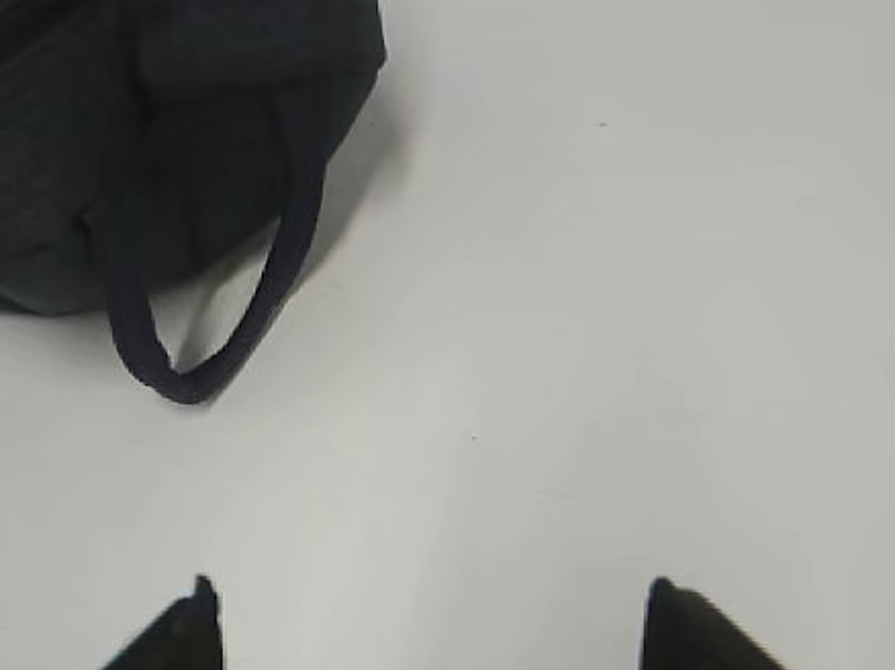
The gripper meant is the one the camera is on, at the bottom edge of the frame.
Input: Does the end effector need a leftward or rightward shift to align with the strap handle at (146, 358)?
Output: left
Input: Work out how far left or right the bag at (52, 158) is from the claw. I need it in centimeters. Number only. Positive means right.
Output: -11.9
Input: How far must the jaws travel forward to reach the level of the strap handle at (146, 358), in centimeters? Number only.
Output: 26.8
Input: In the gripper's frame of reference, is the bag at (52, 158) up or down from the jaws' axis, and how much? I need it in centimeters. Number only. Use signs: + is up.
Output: 2.5
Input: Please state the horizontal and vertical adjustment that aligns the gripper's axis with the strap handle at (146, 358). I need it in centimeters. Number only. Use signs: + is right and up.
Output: -10.5, -5.3
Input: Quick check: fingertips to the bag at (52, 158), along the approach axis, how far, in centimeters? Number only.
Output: 24.0
